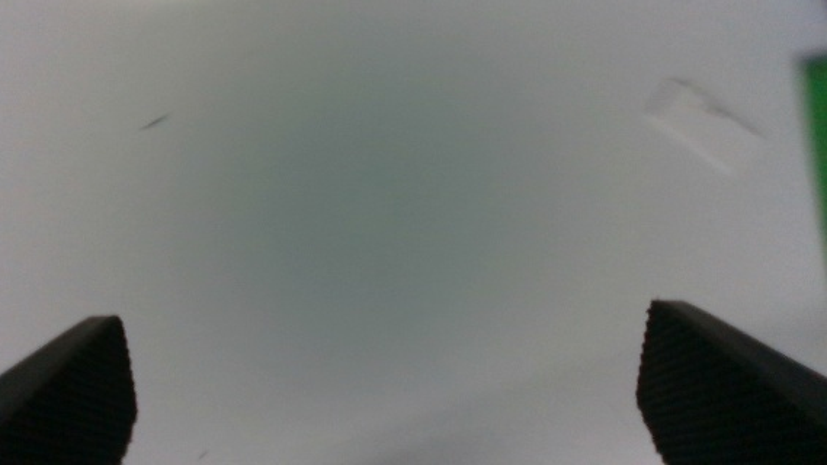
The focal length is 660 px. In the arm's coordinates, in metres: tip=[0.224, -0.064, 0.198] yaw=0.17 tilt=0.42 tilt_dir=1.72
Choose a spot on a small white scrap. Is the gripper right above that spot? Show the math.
Small white scrap: at (701, 125)
Where the gripper would land: (371, 302)
Error right in the image ≈ 0.157 m
Error up in the image ≈ 0.084 m
Image right, in the arm's axes = (cos(yaw), sin(yaw)) = (cos(0.17), sin(0.17)) = (0.986, 0.169)
Image up, in the arm's axes = (-sin(yaw), cos(yaw)) = (-0.169, 0.986)
Move = error right · image right + error up · image up = 0.157 · (0.986, 0.169) + 0.084 · (-0.169, 0.986) = (0.141, 0.109) m
Goal = tip + move = (0.224, -0.064) + (0.141, 0.109) = (0.365, 0.045) m
Distance to move = √(0.141² + 0.109²) = 0.178 m
Lined up (within 0.02 m)? 0.178 ≥ 0.02, so no
